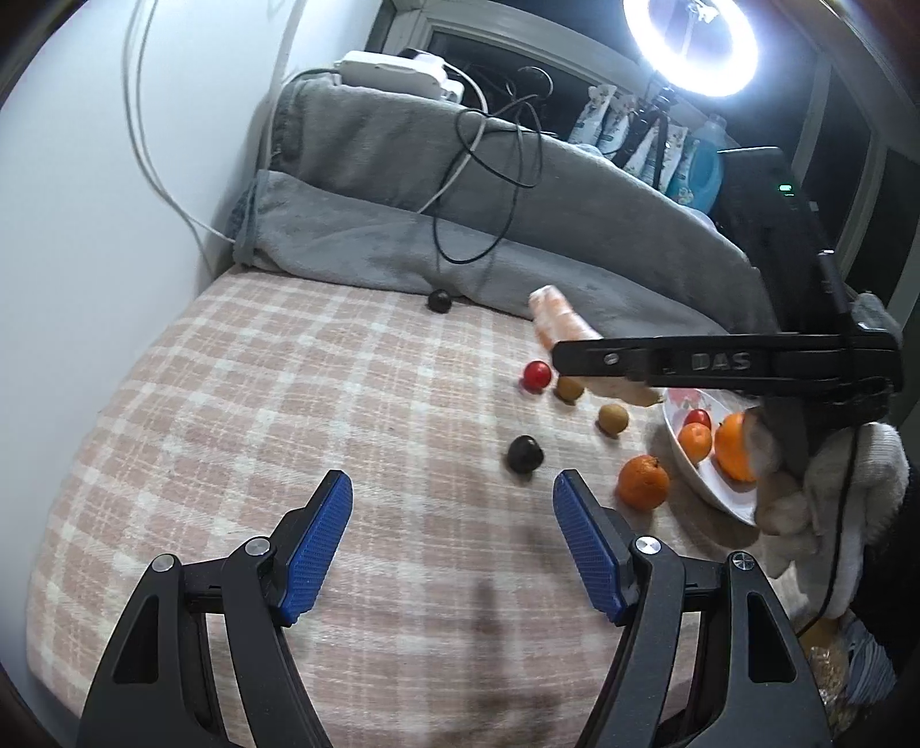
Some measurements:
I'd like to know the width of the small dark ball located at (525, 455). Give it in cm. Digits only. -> 2.3
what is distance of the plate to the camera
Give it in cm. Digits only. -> 24.8
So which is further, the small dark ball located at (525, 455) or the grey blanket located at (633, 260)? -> grey blanket
